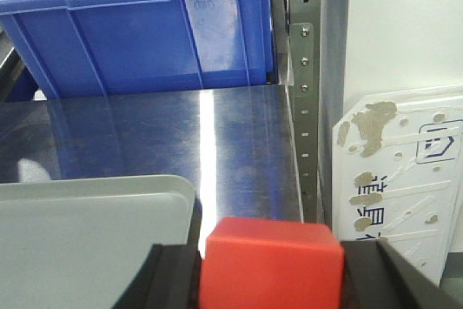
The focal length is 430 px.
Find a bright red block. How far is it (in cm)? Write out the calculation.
Location: (269, 296)
Opposite edges: (198, 295), (340, 305)
Apparent span = √((340 - 198)² + (305 - 295)²) = 142 px
True span ≈ 3.2 cm
Distance = focal length × true span / apparent span = 430 × 3.2 / 142 = 9.7 cm
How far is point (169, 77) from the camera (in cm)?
63.8
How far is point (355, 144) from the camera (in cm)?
88.3
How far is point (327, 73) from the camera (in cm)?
90.0
